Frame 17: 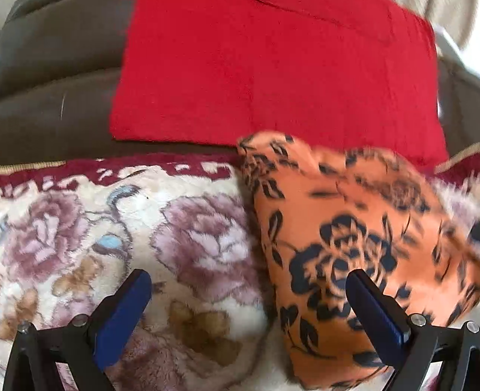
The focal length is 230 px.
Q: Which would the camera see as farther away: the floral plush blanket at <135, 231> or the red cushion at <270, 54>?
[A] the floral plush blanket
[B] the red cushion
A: B
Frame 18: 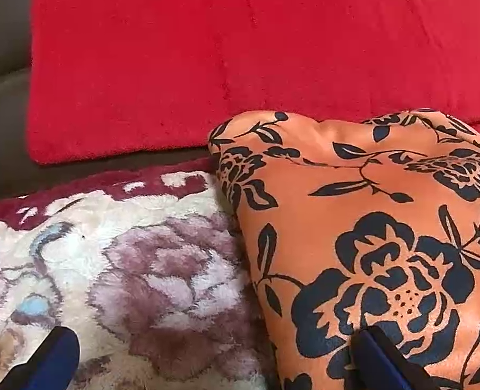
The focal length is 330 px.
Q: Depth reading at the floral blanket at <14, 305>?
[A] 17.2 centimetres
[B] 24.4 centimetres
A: A
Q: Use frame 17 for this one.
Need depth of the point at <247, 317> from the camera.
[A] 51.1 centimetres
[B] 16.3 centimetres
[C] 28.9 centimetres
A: B
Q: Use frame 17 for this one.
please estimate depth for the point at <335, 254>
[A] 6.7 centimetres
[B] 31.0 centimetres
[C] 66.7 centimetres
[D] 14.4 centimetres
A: D
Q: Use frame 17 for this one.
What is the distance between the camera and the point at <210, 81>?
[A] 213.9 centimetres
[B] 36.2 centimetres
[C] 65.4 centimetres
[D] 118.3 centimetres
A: B
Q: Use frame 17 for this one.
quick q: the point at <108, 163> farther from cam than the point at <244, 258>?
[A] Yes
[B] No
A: A
